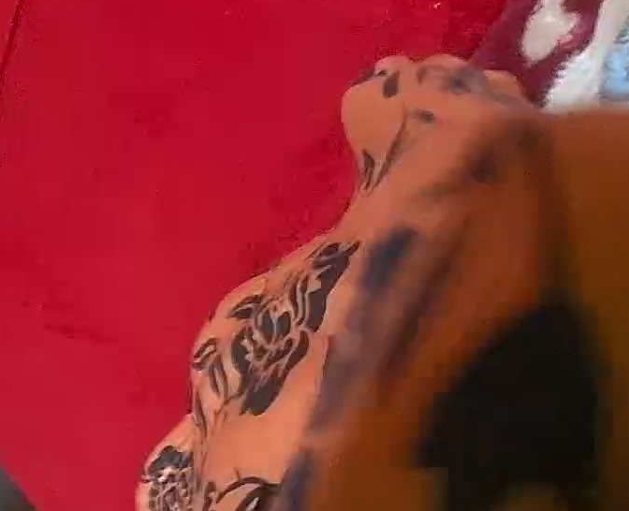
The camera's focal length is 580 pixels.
depth of pixel x=15, y=295
Answer in a sentence.
=> The depth of pixel x=15, y=295 is 49.8 centimeters.
What distance separates pixel x=140, y=99 from the camera? Answer in a sentence.
=> From the viewpoint of this photo, pixel x=140, y=99 is 39.2 centimeters away.
How far does pixel x=445, y=8 lie from the point of view of this shot? Answer in a sentence.
=> The range from the camera to pixel x=445, y=8 is 29.4 centimeters.
Quick one: depth of pixel x=130, y=96? Answer in a sentence.
=> From where the picture was taken, pixel x=130, y=96 is about 39.6 centimeters away.
Say the depth of pixel x=190, y=137. Answer in a sentence.
=> The depth at pixel x=190, y=137 is 38.2 centimeters.
Estimate how far from the lens pixel x=70, y=167 is. Answer in a sentence.
=> From where the picture was taken, pixel x=70, y=167 is about 43.5 centimeters away.
Is pixel x=101, y=182 in excess of 22 centimeters from the lens? Yes or no?
=> Yes.
